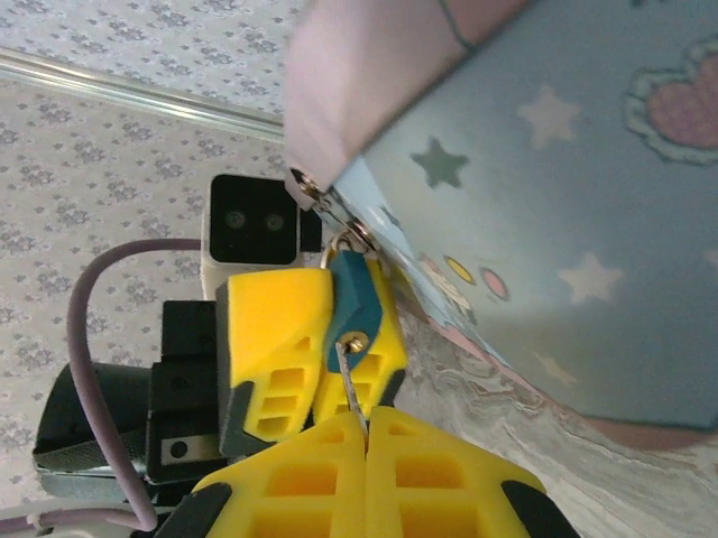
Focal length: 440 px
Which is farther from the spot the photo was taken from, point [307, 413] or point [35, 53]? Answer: point [35, 53]
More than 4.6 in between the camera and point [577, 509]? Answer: yes
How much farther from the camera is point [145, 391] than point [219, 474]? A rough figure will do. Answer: 6 in
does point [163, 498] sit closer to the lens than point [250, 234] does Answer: no
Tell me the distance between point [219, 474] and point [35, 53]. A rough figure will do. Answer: 36 in
